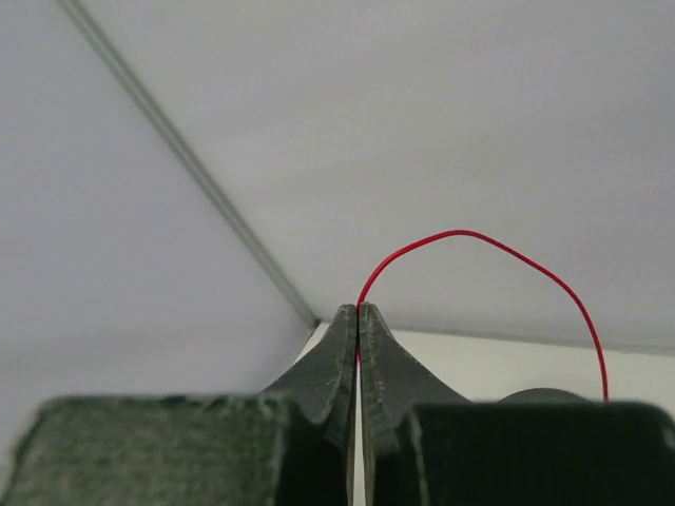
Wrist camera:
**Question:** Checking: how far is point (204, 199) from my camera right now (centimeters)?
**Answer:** Point (204, 199) sits about 102.2 centimeters away.

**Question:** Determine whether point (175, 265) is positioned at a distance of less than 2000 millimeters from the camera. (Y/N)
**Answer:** Y.

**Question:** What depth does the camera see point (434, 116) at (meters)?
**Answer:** About 0.615 meters from the camera.

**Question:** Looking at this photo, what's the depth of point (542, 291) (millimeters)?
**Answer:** It's about 729 millimeters away.

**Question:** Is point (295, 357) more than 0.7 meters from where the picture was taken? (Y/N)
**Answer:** Y.

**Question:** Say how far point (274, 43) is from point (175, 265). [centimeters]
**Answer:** approx 50.6 centimeters

